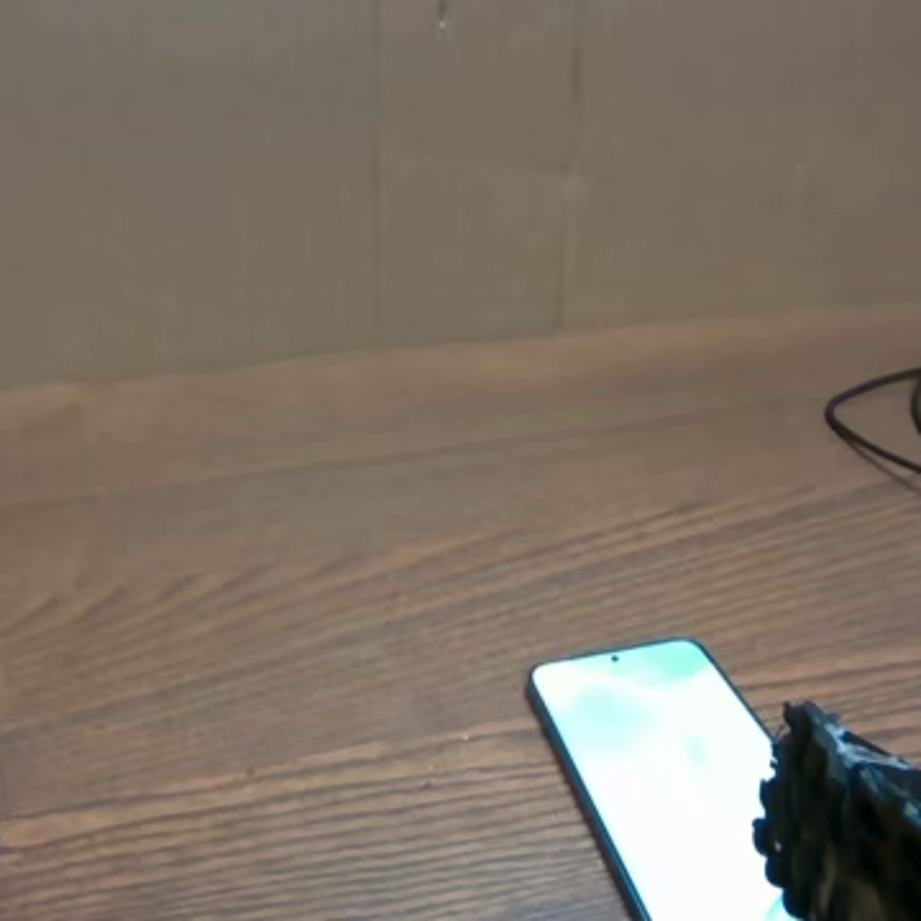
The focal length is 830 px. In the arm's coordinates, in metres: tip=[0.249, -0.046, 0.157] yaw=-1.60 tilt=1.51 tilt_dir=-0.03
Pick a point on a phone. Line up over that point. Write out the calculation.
Phone: pixel (661, 743)
Going straight down, the gripper lands: below the image
Error right in the image ≈ 0.098 m
Error up in the image ≈ 0.143 m
Image right, in the arm's axes = (cos(yaw), sin(yaw)) = (cos(-1.60), sin(-1.60)) = (-0.029, -1.000)
Image up, in the arm's axes = (-sin(yaw), cos(yaw)) = (1.000, -0.029)
Move = error right × image right + error up × image up = 0.098 × (-0.029, -1.000) + 0.143 × (1.000, -0.029) = (0.140, -0.102) m
Goal = tip + move = (0.249, -0.046) + (0.140, -0.102) = (0.389, -0.148) m
Length of the move = √(0.140² + (-0.102)²) = 0.173 m
Lined up before the move (within 0.02 m)? 0.173 ≥ 0.02, so no
